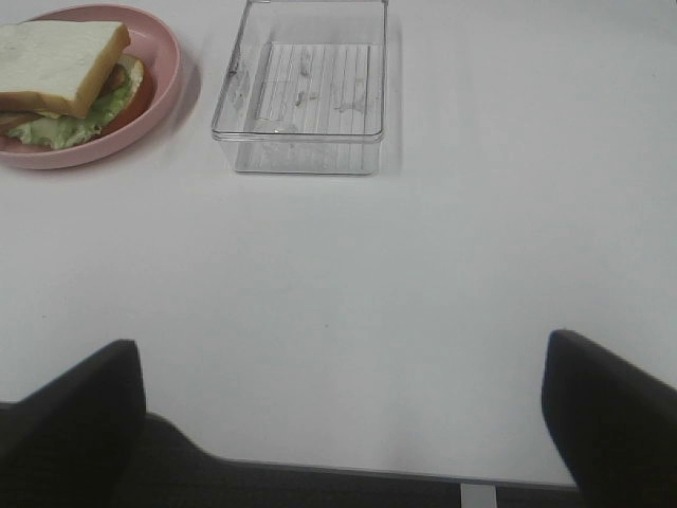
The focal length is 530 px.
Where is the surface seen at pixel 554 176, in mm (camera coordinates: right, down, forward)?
(169, -45, 415)

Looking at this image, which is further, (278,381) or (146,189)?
(146,189)

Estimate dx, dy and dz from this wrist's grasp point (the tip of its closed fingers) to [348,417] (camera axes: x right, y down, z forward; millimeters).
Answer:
(6, 80, 201)

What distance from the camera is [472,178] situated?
419 mm

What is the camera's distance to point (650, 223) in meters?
0.386

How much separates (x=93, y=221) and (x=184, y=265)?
3.51 inches

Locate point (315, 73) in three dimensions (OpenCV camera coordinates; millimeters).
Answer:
(-21, -152, 504)

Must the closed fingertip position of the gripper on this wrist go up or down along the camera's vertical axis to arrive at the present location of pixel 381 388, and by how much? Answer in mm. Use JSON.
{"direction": "down", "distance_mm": 66}

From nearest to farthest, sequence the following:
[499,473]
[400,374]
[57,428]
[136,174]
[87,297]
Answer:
[57,428] < [499,473] < [400,374] < [87,297] < [136,174]

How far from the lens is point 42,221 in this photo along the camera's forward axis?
41.9cm

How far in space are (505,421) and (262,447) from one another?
0.144 m

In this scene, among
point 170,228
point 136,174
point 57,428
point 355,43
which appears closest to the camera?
point 57,428

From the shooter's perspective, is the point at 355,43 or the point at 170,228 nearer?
the point at 170,228

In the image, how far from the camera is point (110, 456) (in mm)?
103

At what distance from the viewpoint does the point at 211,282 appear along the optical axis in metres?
0.380

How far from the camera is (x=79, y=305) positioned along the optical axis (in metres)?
0.375

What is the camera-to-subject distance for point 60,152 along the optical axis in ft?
1.393

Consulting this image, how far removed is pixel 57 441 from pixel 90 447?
0.038 ft

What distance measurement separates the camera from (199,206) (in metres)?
0.419

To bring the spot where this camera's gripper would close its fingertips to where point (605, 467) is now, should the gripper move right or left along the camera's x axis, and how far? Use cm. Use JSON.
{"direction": "right", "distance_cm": 4.9}

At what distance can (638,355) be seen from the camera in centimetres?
33.3

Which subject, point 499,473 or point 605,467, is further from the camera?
point 499,473

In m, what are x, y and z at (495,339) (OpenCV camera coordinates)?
(0.102, 0.068, 0.343)

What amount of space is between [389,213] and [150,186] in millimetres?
197

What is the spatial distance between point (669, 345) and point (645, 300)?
32mm

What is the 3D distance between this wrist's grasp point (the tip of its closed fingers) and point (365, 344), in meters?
0.231

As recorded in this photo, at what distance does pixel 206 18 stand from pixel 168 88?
0.144m
